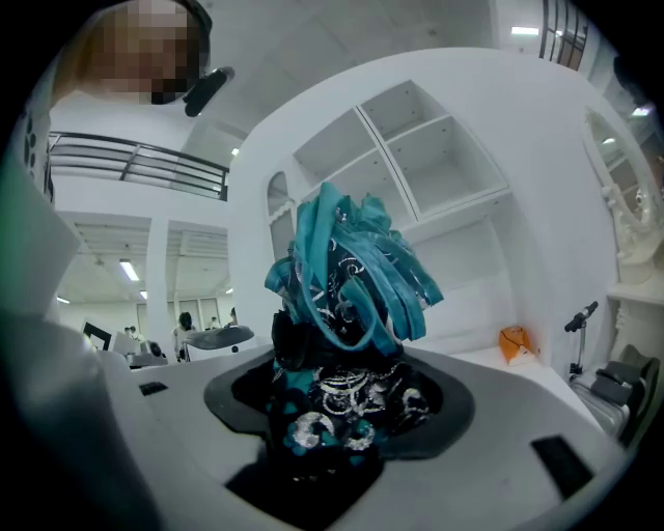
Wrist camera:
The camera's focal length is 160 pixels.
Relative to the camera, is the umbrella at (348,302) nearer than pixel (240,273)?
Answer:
yes
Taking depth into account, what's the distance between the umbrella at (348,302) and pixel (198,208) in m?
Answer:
2.68 meters
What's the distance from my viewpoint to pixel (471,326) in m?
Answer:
0.50 meters
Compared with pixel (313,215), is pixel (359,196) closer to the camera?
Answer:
no
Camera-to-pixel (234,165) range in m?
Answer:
2.15 meters
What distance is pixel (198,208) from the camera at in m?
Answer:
1.74 meters
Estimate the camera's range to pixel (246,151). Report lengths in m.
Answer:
1.88 meters
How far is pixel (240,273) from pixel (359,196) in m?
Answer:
1.67 meters
